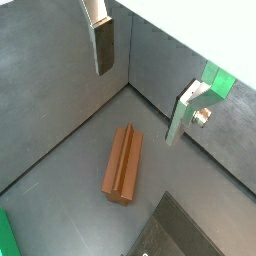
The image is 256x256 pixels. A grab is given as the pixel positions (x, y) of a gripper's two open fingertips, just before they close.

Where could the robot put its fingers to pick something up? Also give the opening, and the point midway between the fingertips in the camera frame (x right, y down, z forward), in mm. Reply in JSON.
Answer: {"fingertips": [[104, 158], [144, 170]], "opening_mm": 75, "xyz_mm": [-2, 49, 288]}

